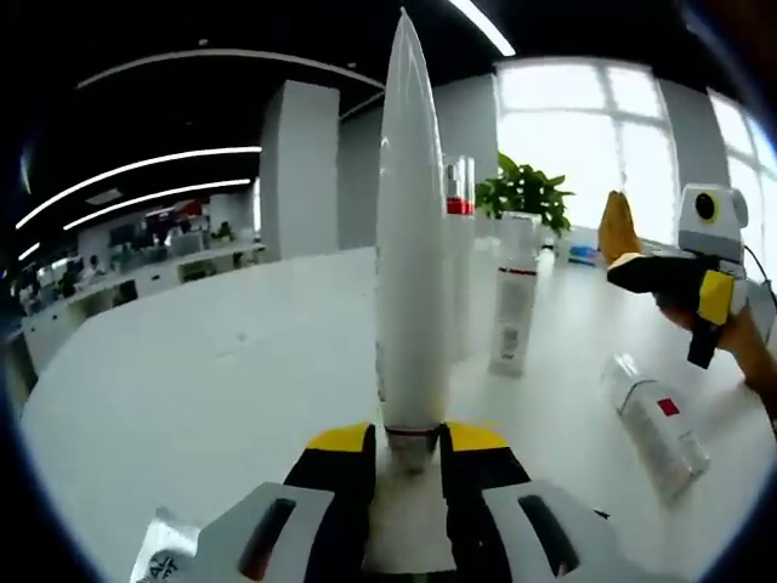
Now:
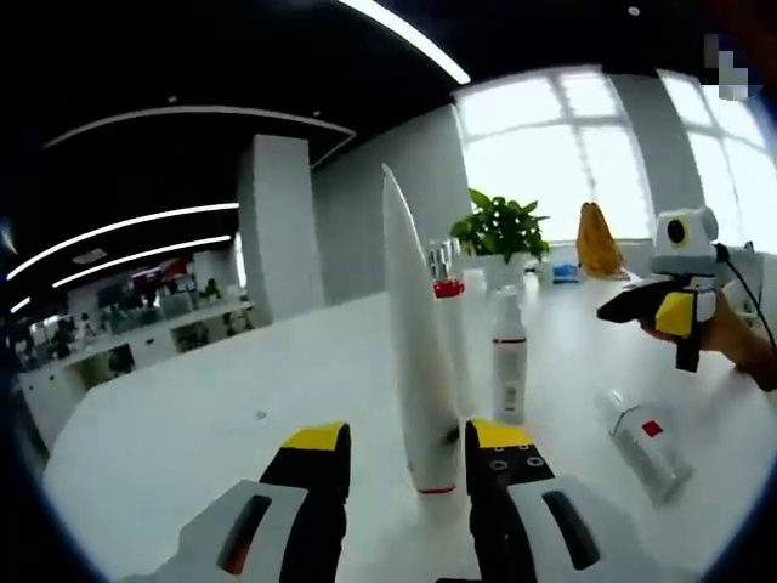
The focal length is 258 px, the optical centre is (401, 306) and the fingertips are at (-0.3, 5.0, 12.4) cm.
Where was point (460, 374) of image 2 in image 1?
[459, 316]
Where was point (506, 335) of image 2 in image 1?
[516, 266]
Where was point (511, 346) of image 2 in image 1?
[520, 278]
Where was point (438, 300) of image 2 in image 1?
[446, 217]
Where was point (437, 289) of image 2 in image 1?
[446, 204]
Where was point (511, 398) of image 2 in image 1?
[511, 345]
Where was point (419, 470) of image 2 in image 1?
[392, 405]
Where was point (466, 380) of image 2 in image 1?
[464, 325]
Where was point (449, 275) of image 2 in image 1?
[459, 193]
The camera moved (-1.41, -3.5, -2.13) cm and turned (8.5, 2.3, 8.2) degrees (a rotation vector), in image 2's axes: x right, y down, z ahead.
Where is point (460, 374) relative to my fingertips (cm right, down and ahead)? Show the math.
In image 1: (459, 316)
Lens distortion: too large to triangulate
Depth ≈ 22.5 cm
Right of the camera ≈ 5.4 cm
Down from the camera ≈ 6.2 cm
Offset = (right, down, depth) - fingertips = (5.4, 6.2, 22.5) - (-0.3, 5.0, 12.4) = (5.7, 1.2, 10.1) cm
Between the fingers? no
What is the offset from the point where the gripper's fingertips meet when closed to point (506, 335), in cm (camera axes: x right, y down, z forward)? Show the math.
In image 1: (516, 266)
Lens distortion: too large to triangulate
Depth ≈ 19.0 cm
Right of the camera ≈ 8.3 cm
Down from the camera ≈ 2.3 cm
Offset = (right, down, depth) - fingertips = (8.3, 2.3, 19.0) - (-0.3, 5.0, 12.4) = (8.6, -2.7, 6.6) cm
Between the fingers? no
